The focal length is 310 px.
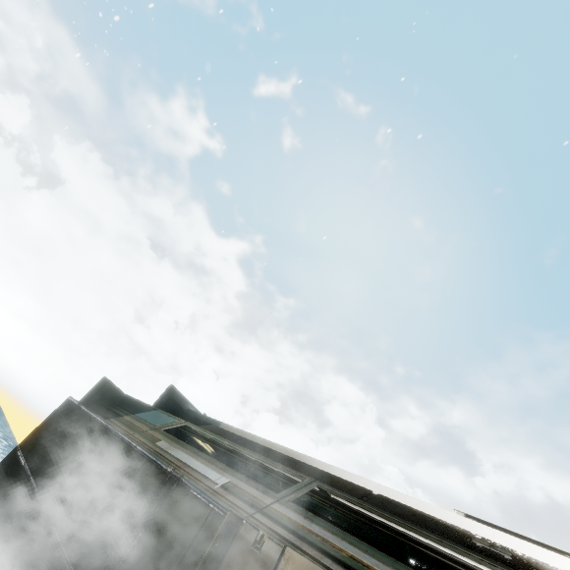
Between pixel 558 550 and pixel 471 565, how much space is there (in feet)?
15.0

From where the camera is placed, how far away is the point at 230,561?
10.2 feet

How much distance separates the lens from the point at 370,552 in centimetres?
297

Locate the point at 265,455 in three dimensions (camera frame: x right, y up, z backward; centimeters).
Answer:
(-44, -382, -673)

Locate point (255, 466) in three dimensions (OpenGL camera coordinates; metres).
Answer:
(-0.60, -3.63, -6.00)

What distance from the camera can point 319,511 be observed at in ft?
25.8

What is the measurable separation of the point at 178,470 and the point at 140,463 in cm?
64

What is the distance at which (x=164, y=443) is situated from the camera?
18.0 feet

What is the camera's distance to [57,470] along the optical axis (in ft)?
18.3

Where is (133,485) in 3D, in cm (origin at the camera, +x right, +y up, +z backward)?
(-219, -293, -431)

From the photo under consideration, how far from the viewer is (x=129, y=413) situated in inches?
289

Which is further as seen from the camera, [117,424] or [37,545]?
[117,424]

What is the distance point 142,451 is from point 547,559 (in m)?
5.85

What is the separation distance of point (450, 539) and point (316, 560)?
2.53 m

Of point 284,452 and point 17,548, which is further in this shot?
point 284,452

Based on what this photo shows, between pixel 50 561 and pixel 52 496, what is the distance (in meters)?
1.36

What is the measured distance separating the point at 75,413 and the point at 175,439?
3266 mm

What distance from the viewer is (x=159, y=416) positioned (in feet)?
23.5

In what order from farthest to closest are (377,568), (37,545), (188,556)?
(37,545) > (188,556) > (377,568)

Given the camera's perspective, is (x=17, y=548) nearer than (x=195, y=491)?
No

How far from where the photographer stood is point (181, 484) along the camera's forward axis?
3.91m

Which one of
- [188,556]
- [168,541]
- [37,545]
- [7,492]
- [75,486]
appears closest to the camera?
[188,556]

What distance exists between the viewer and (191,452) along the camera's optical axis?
5.17 metres
